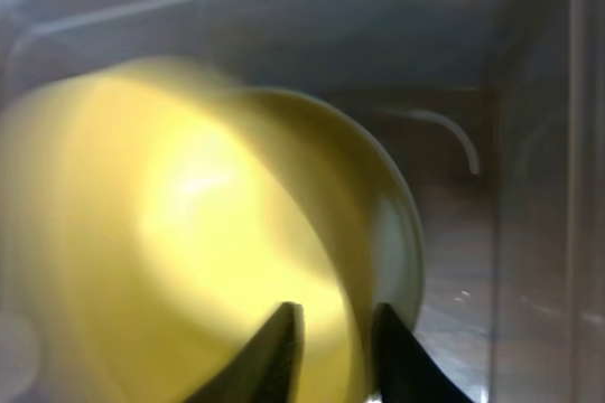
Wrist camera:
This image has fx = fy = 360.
Query: in my own camera frame should I move up or down so I'm pointing straight at the container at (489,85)
Result: It's up.
Query: How far should you strafe to line up with the container?
Result: 6.8 cm to the right, approximately.
Query: How far does the TCP still need to travel forward to reach the level of the container?
Result: About 9.3 cm, forward only.
